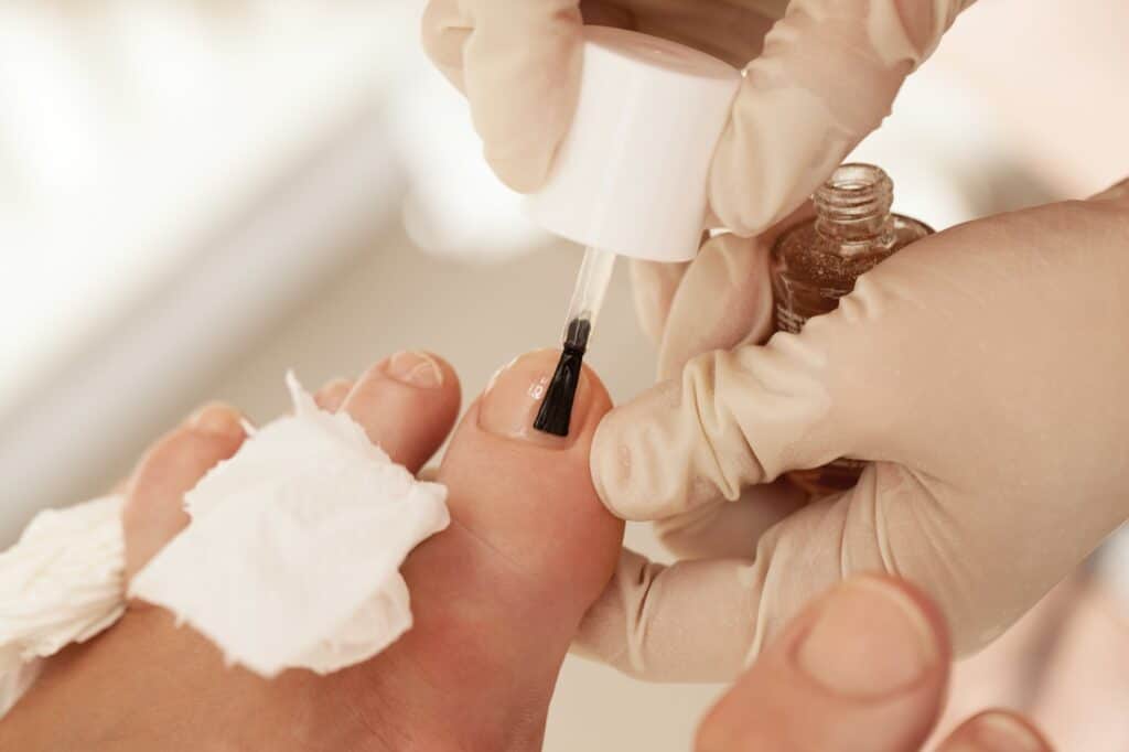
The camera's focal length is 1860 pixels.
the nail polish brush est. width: 0.02 m
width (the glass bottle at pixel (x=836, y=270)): 0.03 m
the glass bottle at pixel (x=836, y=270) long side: 0.05 m
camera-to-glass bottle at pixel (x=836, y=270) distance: 0.31 m
